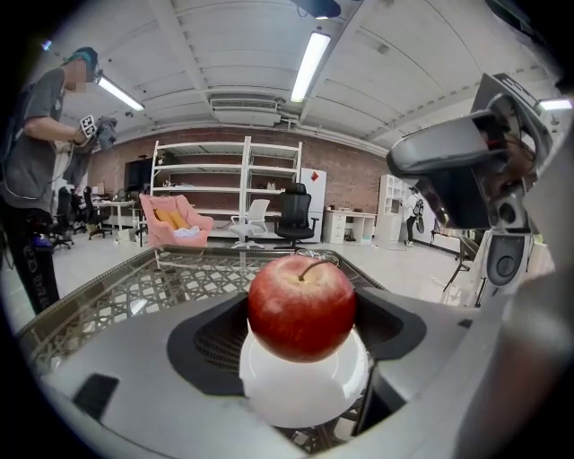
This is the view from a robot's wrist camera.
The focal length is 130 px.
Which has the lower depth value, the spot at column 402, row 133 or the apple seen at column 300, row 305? Comparing the spot at column 402, row 133 with the apple seen at column 300, row 305, the nearer to the camera is the apple seen at column 300, row 305.
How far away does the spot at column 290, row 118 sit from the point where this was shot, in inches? The spot at column 290, row 118 has a depth from the camera of 82.5 in.
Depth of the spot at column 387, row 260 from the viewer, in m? From the viewpoint of this photo, the spot at column 387, row 260 is 1.756 m away.
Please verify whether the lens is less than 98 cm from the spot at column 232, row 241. no
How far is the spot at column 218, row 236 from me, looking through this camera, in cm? The depth of the spot at column 218, row 236 is 208.1 cm.
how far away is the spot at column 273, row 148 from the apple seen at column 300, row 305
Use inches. The distance from the apple seen at column 300, row 305 to the spot at column 273, row 148 is 93.5 in.
